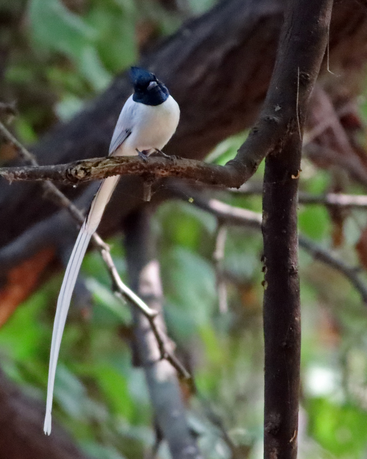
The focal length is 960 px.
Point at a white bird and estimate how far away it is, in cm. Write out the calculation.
Pixel: (129, 138)
Edge pixels: (43, 427), (156, 78)
Size in the image = sqrt((156 - 43)^2 + (427 - 78)^2) = 367 px
Real size: about 32.2 cm
Distance = focal length * real size / size in the image = 960 * 32.2 / 367 = 84.2 cm
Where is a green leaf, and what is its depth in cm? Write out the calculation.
Pixel: (108, 300)
Edge pixels: (86, 279), (130, 320)
Size in the image = sqrt((130 - 86)^2 + (320 - 279)^2) = 60 px
Real size: about 8.9 cm
Distance = focal length * real size / size in the image = 960 * 8.9 / 60 = 142.4 cm
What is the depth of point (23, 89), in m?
1.85
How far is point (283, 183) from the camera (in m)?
0.84
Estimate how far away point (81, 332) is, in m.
1.71
